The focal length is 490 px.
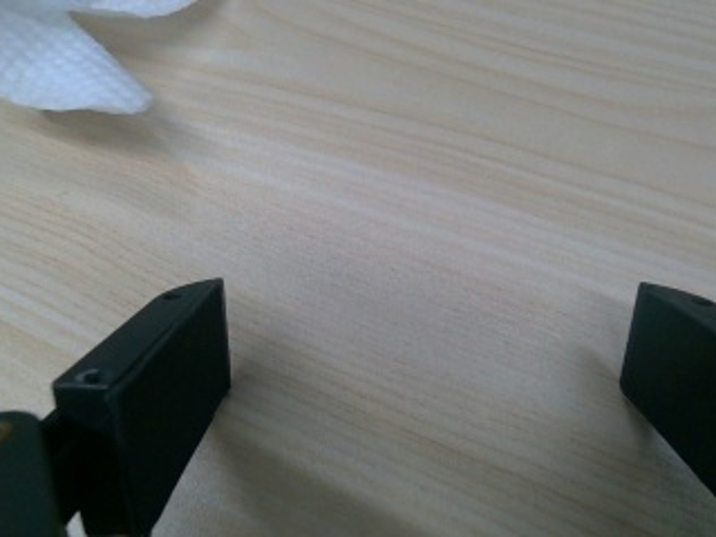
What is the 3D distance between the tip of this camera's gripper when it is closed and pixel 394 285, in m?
0.007

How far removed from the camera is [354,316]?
0.109m

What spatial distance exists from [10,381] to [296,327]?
6.1cm

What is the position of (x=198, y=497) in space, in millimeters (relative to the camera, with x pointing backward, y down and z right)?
(-92, 43, -30)

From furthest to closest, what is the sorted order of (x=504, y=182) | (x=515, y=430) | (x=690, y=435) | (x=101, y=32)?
(x=101, y=32) → (x=504, y=182) → (x=515, y=430) → (x=690, y=435)

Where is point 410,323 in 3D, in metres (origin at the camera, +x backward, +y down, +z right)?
(-0.108, 0.012, 0.012)

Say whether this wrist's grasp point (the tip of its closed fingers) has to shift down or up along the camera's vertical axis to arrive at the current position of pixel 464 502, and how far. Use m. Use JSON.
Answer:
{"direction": "down", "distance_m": 0.036}

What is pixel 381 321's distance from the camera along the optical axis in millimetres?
109

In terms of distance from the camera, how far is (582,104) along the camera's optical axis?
5.47 inches

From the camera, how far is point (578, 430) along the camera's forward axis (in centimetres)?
9.6

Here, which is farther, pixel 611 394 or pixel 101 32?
pixel 101 32

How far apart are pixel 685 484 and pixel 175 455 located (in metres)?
0.093

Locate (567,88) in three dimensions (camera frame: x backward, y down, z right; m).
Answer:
(-0.142, -0.054, 0.062)

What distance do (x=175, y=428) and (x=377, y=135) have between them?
0.093 metres

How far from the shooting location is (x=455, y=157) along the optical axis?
0.427ft

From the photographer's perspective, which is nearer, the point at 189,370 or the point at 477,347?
the point at 189,370

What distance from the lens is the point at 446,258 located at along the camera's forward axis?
0.116 metres

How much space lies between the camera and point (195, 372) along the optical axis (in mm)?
76

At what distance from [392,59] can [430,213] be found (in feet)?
0.191

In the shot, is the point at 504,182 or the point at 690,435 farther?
the point at 504,182

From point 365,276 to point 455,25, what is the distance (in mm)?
96

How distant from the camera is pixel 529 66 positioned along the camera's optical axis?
0.147 m

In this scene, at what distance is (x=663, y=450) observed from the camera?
94 mm

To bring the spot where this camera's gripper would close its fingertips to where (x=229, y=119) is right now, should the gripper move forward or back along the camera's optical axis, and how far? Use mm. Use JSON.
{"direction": "forward", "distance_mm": 26}

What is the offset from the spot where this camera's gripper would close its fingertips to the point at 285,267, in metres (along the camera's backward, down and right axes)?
(-0.004, -0.009, -0.030)

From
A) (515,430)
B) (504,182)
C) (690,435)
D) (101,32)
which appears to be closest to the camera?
(690,435)
